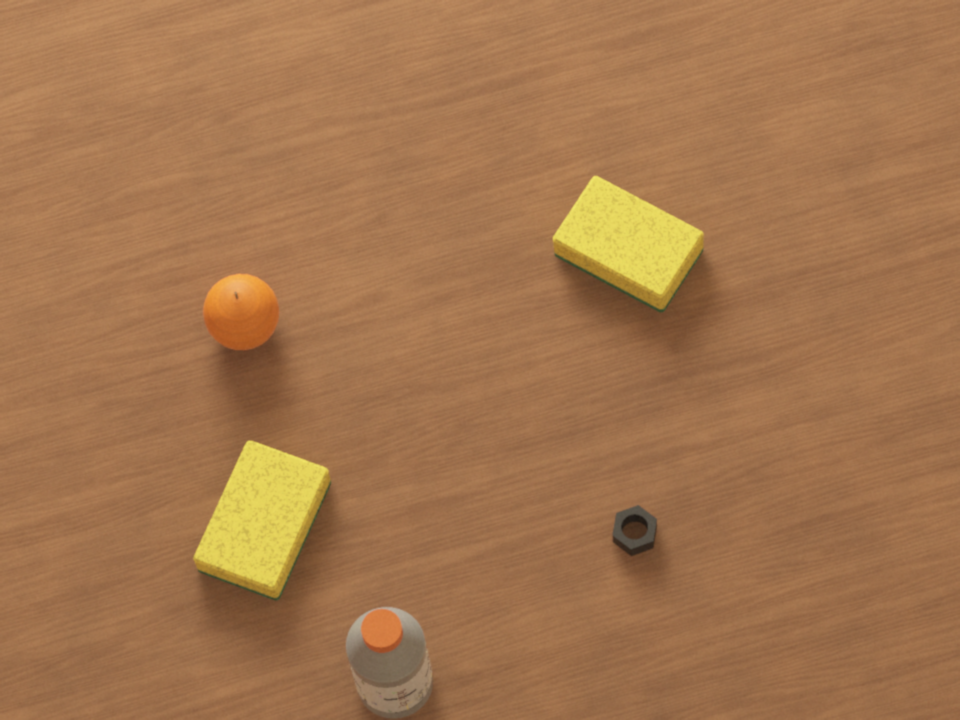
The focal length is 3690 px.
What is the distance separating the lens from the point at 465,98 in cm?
302.5

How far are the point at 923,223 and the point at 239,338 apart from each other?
21.85 inches

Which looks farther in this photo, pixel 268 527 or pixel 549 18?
pixel 549 18

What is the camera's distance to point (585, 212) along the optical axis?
2943 mm

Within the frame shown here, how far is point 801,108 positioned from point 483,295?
0.30 m

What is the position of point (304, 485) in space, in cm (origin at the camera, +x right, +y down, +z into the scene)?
(-13.7, 9.8, 287.0)

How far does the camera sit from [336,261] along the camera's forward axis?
297.4 centimetres

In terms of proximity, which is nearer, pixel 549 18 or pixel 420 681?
pixel 420 681

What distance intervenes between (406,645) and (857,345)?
458 millimetres

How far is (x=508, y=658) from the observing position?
283.4 cm

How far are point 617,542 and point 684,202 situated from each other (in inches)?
11.81

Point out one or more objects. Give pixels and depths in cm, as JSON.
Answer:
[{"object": "bottle", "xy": [390, 662], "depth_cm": 272.9}]

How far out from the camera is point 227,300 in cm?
290.6

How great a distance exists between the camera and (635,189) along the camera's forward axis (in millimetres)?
2984

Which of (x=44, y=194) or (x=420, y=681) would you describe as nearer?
(x=420, y=681)

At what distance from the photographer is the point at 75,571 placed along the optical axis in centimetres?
288.2

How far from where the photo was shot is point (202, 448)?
9.569 feet

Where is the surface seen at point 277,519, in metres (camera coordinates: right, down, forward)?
(-0.157, 0.124, 2.860)
